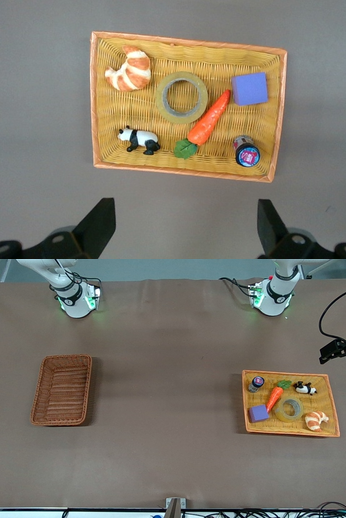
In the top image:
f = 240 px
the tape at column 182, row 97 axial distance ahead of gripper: 41 cm
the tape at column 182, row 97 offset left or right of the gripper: left by 3 cm
